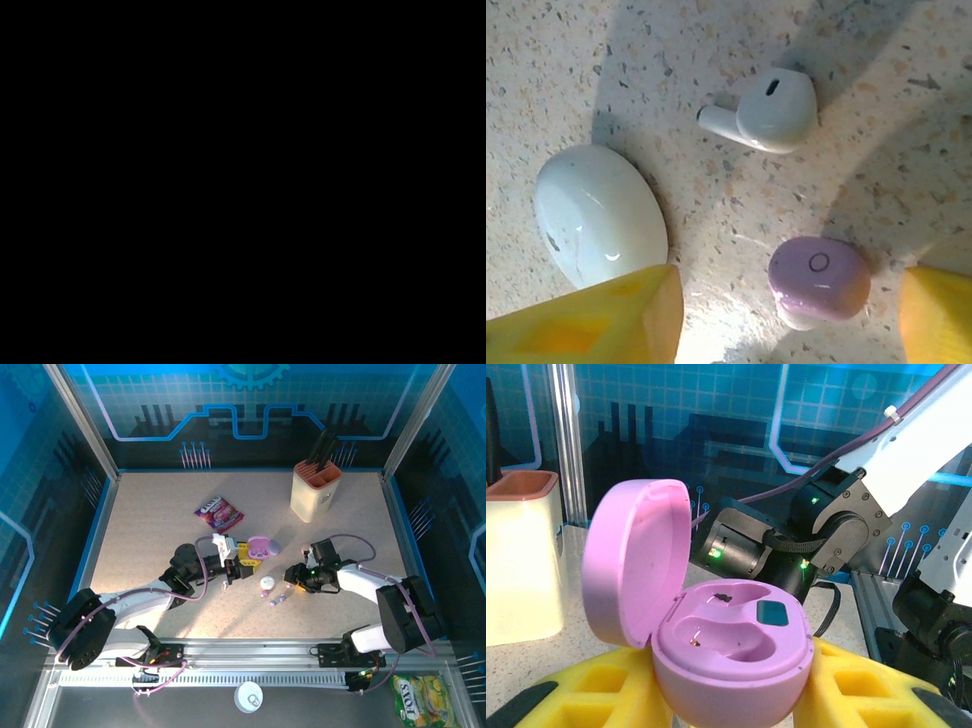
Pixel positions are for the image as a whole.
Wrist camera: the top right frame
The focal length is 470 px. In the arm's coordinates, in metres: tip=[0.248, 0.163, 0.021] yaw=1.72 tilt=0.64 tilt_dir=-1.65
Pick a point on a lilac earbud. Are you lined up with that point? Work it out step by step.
Lilac earbud: pixel (818, 278)
Spot straight below the gripper: (790, 288)
Error right in the image ~ 0.006 m
Error up in the image ~ 0.004 m
Image right, in the arm's axes = (cos(yaw), sin(yaw)) = (cos(1.72), sin(1.72)) = (-0.149, 0.989)
Image up, in the arm's axes = (-sin(yaw), cos(yaw)) = (-0.989, -0.149)
Move = error right * image right + error up * image up = 0.006 * (-0.149, 0.989) + 0.004 * (-0.989, -0.149) = (-0.005, 0.005) m
Goal = tip + move = (0.248, 0.163) + (-0.005, 0.005) = (0.243, 0.168) m
Length of the move = sqrt((-0.005)**2 + 0.005**2) = 0.007 m
Lined up (within 0.02 m)? 0.007 < 0.02, so yes
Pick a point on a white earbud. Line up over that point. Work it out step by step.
White earbud: pixel (763, 110)
Spot straight below the gripper: (790, 288)
Error right in the image ~ -0.007 m
Error up in the image ~ 0.036 m
Image right, in the arm's axes = (cos(yaw), sin(yaw)) = (cos(1.72), sin(1.72)) = (-0.149, 0.989)
Image up, in the arm's axes = (-sin(yaw), cos(yaw)) = (-0.989, -0.149)
Move = error right * image right + error up * image up = -0.007 * (-0.149, 0.989) + 0.036 * (-0.989, -0.149) = (-0.035, -0.012) m
Goal = tip + move = (0.248, 0.163) + (-0.035, -0.012) = (0.213, 0.151) m
Length of the move = sqrt((-0.035)**2 + (-0.012)**2) = 0.037 m
Lined up already (within 0.02 m)? 0.037 >= 0.02, so no
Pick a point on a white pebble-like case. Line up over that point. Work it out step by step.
White pebble-like case: pixel (599, 211)
Spot straight below the gripper: (790, 288)
Error right in the image ~ -0.060 m
Error up in the image ~ 0.001 m
Image right, in the arm's axes = (cos(yaw), sin(yaw)) = (cos(1.72), sin(1.72)) = (-0.149, 0.989)
Image up, in the arm's axes = (-sin(yaw), cos(yaw)) = (-0.989, -0.149)
Move = error right * image right + error up * image up = -0.060 * (-0.149, 0.989) + 0.001 * (-0.989, -0.149) = (0.008, -0.059) m
Goal = tip + move = (0.248, 0.163) + (0.008, -0.059) = (0.256, 0.104) m
Length of the move = sqrt(0.008**2 + (-0.059)**2) = 0.060 m
Lined up already (within 0.02 m)? 0.060 >= 0.02, so no
